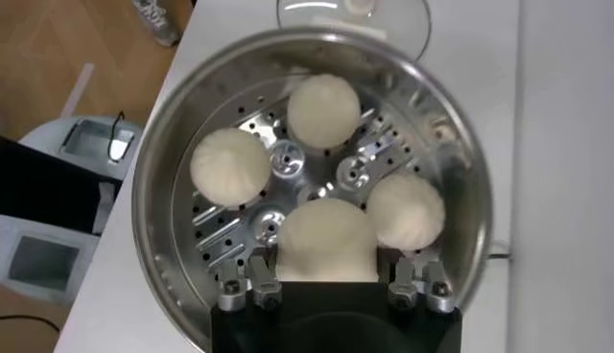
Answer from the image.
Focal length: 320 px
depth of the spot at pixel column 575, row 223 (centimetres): 40.2
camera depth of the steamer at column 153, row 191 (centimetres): 26.6
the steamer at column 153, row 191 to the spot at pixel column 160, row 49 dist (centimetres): 134.8
